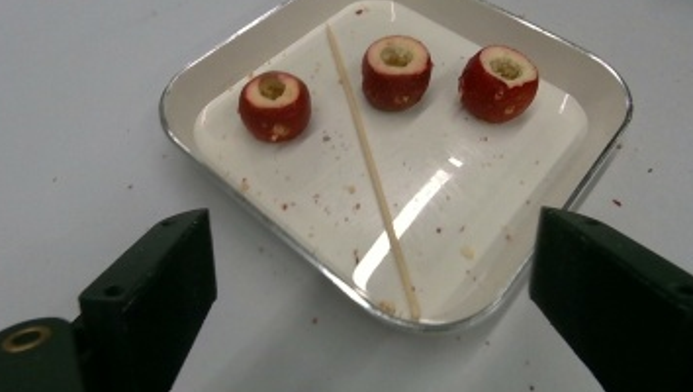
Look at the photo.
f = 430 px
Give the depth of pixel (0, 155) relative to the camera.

about 173 mm

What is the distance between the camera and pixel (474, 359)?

about 137 mm

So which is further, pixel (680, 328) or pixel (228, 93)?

pixel (228, 93)

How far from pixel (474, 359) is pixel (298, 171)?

about 93 mm

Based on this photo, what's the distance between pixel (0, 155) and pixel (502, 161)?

about 210 mm

